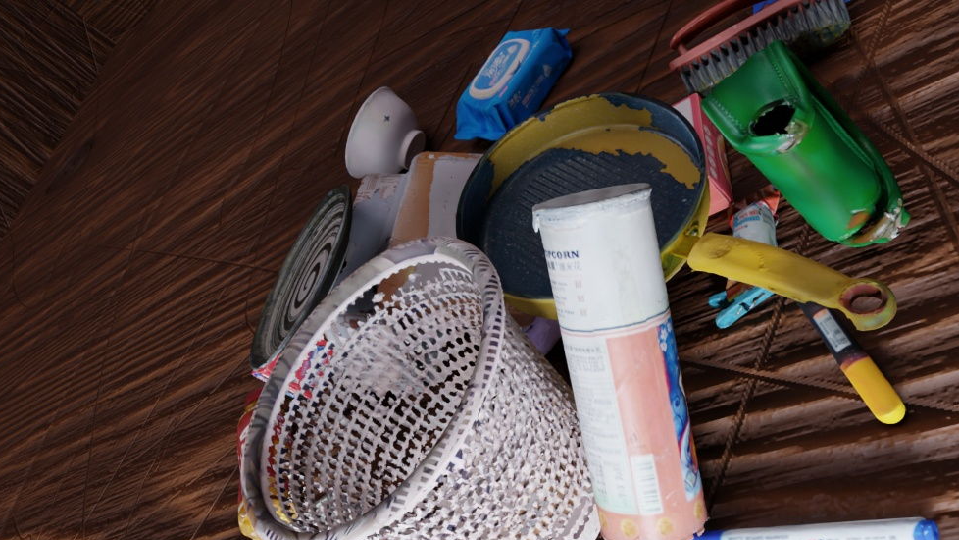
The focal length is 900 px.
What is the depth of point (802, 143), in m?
0.56
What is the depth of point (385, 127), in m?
1.07
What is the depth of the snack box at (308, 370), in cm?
91.2
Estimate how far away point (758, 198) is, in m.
0.64
